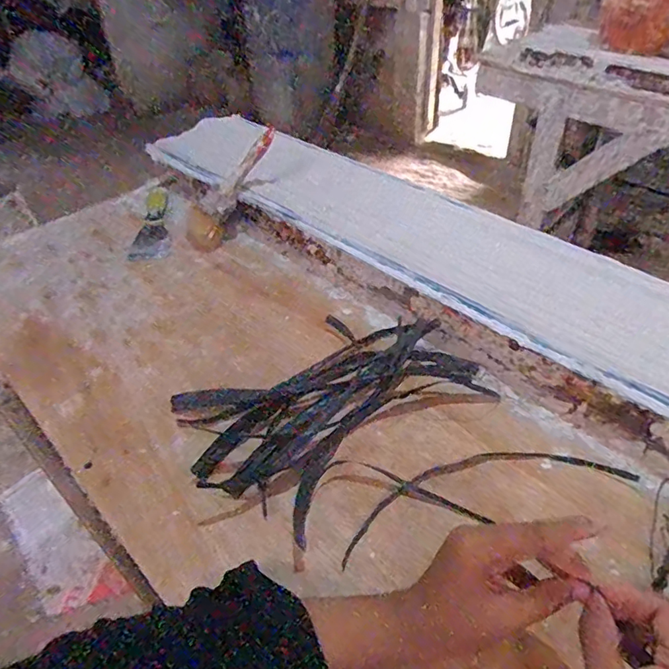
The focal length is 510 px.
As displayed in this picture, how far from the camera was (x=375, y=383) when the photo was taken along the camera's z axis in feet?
1.779

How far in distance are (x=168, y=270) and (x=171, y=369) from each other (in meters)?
0.208

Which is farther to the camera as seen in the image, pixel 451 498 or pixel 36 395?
pixel 36 395

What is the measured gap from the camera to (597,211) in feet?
6.690

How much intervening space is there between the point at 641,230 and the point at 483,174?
80.4cm

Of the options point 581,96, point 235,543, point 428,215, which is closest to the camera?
point 235,543

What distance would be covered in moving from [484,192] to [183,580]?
2.545 meters

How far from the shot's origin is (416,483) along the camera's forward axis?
1.510 ft

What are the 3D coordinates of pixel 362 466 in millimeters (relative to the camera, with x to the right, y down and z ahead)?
(26, 123, 473)

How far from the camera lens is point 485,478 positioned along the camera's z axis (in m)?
0.468

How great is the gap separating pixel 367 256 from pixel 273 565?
14.63 inches

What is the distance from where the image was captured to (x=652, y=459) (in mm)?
468

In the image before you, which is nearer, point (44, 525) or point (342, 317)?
point (342, 317)

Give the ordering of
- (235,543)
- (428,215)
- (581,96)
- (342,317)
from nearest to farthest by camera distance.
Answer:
(235,543) → (342,317) → (428,215) → (581,96)

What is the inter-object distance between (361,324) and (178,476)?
0.281 meters

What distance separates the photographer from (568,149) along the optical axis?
135.3 centimetres

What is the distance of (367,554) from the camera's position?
1.358 ft

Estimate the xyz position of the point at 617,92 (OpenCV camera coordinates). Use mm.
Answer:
(684, -587, 1225)

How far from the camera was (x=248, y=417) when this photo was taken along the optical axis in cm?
50.1

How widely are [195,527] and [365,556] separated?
147 millimetres

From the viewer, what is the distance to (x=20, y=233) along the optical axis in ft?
2.525

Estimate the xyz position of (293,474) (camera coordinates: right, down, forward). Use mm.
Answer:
(-38, 129, 467)

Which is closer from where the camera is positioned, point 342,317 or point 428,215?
point 342,317
